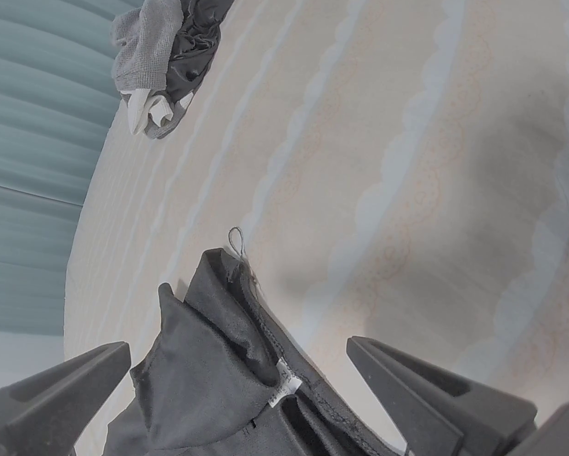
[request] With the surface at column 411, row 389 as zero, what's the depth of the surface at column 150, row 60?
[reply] 16.7 cm more distance.
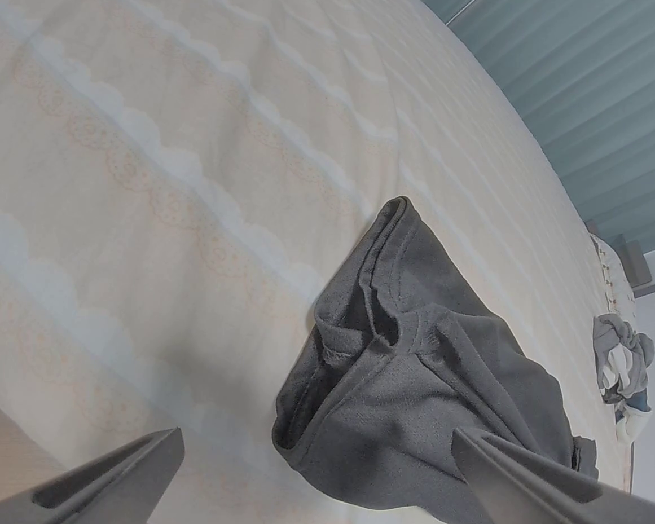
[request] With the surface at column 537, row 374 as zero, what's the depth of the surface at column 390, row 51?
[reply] 12.6 cm more distance.
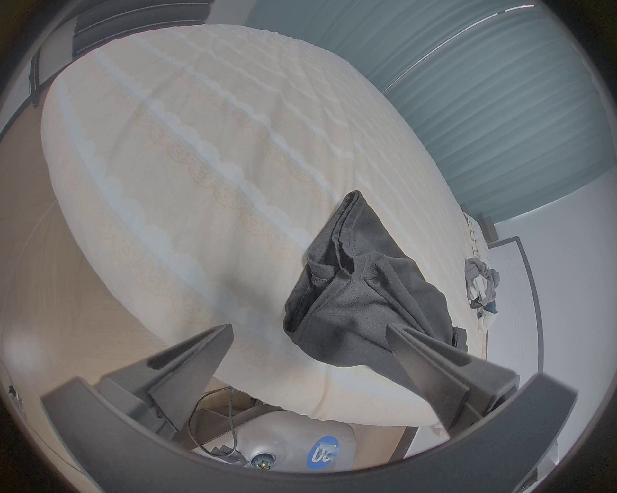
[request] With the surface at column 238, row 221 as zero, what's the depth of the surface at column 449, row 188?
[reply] 88.4 cm more distance.
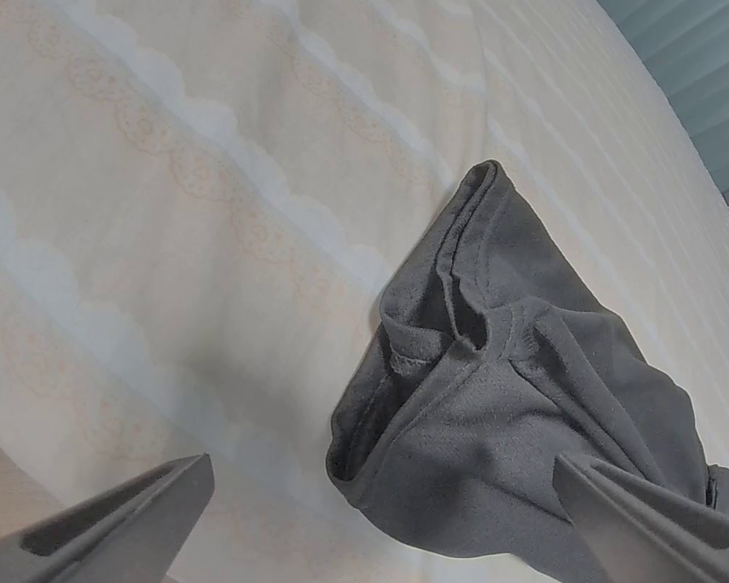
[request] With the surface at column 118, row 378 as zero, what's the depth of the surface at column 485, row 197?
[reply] 6.4 cm more distance.
